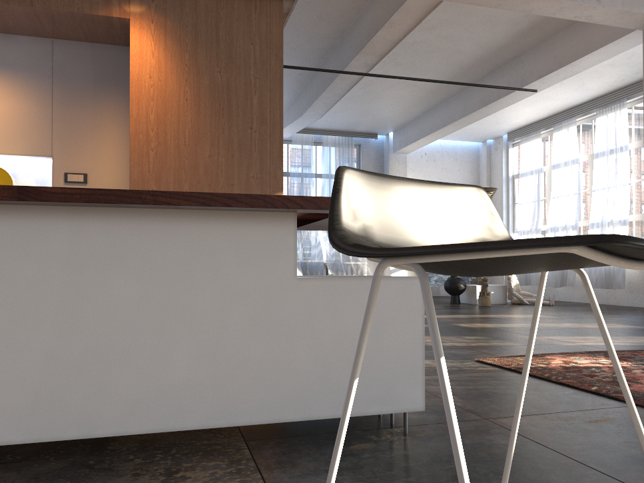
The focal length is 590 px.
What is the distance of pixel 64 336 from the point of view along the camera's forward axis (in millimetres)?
2062

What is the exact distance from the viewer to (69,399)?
2.05m

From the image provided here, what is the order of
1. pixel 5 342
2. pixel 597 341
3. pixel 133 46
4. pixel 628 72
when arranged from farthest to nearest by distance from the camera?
pixel 628 72 > pixel 597 341 > pixel 133 46 > pixel 5 342

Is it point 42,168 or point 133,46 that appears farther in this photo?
point 42,168

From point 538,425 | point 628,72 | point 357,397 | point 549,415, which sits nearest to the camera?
point 357,397

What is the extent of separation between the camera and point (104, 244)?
2107mm

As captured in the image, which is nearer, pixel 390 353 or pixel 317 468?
pixel 317 468

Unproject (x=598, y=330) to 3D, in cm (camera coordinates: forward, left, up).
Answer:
(639, -307, -99)

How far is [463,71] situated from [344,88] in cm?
213

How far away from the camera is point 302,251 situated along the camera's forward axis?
44.3 feet

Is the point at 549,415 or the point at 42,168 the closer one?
the point at 549,415

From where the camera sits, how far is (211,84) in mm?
4329

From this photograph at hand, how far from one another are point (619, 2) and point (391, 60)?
389 cm

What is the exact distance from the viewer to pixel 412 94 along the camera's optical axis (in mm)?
11116

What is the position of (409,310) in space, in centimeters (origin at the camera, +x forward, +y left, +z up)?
(239, -36, -28)

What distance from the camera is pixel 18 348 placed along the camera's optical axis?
6.64ft

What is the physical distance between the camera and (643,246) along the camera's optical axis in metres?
0.46

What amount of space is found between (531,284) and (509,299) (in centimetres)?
194

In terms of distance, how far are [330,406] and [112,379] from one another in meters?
0.81

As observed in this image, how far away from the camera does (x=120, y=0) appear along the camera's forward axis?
4.21 metres

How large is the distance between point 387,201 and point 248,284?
147 cm

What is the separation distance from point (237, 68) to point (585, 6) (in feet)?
12.6

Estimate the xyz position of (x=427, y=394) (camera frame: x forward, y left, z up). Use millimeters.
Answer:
(3212, -582, -843)
